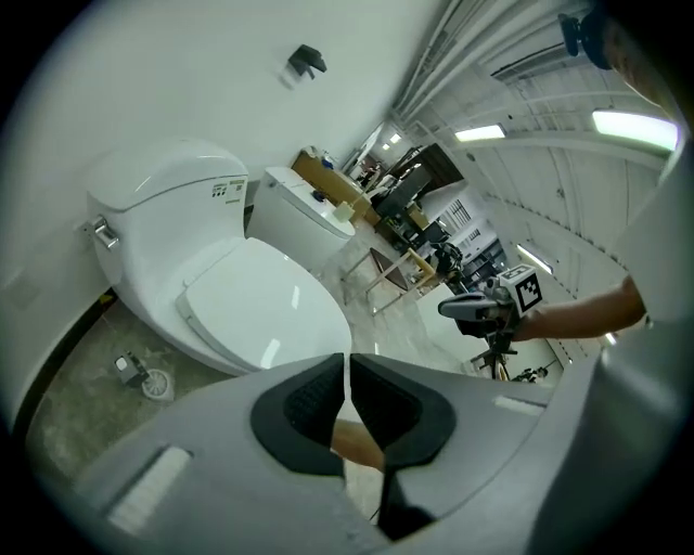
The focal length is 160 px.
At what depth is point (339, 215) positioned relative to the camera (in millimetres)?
1059

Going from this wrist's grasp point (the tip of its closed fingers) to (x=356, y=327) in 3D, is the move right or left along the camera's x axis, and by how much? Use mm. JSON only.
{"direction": "right", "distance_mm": 70}

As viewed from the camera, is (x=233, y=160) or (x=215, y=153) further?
(x=233, y=160)

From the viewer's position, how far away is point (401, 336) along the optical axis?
1.638 meters

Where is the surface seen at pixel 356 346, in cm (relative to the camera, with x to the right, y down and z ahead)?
(7.1, 51.7, 112.2)

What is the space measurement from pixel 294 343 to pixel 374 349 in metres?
1.026

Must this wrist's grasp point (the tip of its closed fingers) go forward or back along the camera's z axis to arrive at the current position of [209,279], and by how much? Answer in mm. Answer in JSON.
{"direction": "forward", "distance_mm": 200}

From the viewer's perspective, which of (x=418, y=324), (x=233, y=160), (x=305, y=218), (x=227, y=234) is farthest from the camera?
(x=418, y=324)

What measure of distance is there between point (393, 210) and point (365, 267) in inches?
109.16

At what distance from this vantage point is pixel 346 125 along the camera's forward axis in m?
1.653

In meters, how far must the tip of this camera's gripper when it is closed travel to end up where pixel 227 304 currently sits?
0.333

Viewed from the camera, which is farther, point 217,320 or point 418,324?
point 418,324

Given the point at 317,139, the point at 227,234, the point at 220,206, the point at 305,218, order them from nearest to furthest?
the point at 220,206
the point at 227,234
the point at 305,218
the point at 317,139

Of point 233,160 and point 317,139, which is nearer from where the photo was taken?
point 233,160

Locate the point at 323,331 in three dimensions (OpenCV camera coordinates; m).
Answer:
(-0.066, 0.165, 0.460)

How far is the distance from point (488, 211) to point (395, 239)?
291.9 cm

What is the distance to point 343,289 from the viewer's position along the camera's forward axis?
4.800 feet

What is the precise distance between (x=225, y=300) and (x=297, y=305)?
19.4 cm

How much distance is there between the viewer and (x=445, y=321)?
2.064m

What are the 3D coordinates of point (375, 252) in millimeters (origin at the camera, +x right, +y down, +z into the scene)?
(254, -196, 1395)

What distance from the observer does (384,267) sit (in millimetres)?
1247

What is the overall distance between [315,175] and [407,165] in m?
4.346

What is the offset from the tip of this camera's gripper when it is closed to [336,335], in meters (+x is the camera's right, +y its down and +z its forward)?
(-0.037, 0.134, 0.374)

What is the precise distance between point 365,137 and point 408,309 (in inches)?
163.86

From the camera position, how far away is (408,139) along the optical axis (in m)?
4.078

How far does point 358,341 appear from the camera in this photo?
3.837 feet

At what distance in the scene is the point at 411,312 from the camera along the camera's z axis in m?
2.221
